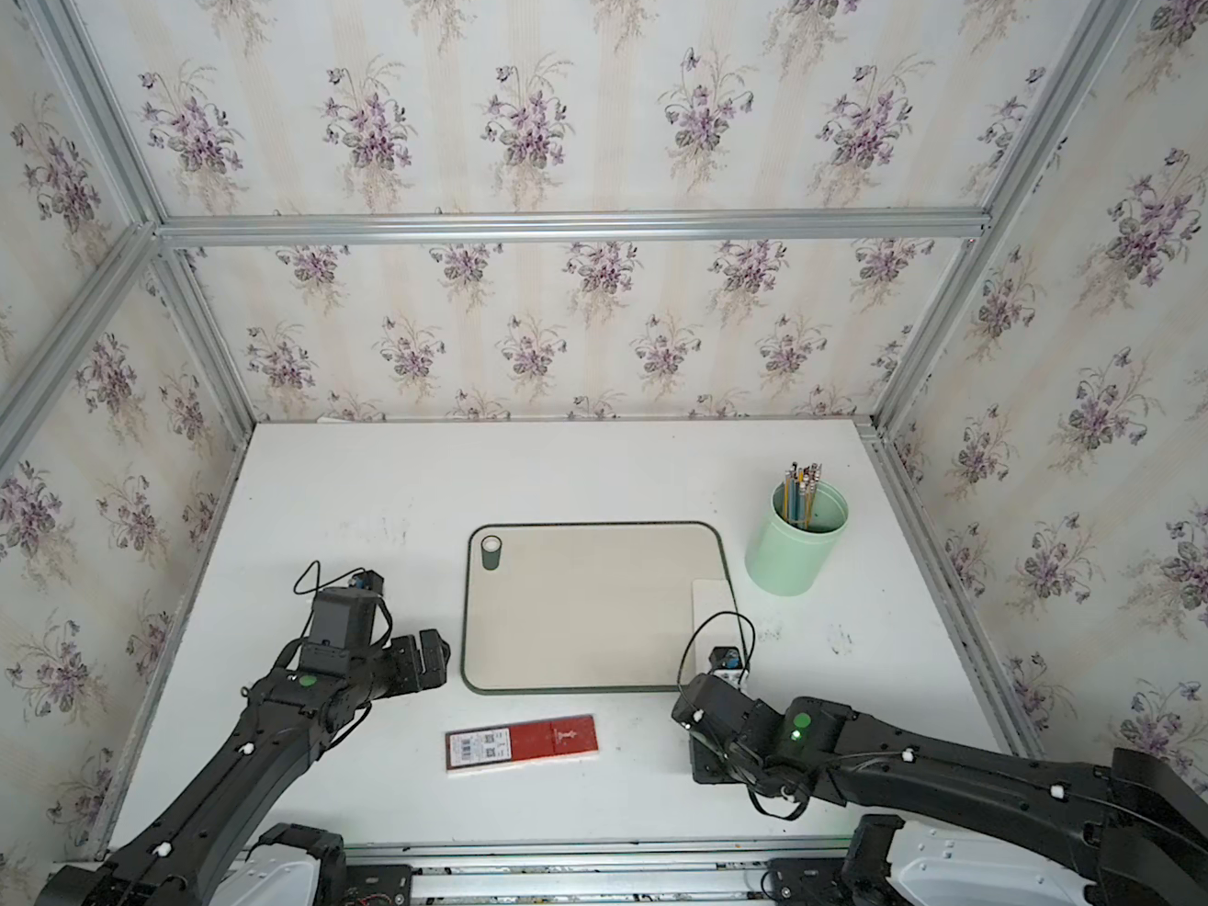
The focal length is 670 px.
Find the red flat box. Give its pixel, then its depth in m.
(538, 742), 0.848 m
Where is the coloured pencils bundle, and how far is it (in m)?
(800, 481), 0.907 m
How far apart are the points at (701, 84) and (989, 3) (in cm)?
33.5
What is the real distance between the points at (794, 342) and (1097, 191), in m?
0.439
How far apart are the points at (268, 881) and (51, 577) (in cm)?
46.5
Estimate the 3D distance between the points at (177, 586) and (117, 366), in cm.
34.6
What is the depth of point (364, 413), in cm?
125.3
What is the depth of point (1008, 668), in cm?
97.6
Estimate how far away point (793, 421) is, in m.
1.266
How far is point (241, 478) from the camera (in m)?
1.145
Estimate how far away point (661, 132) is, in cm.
90.3
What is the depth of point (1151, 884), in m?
0.403
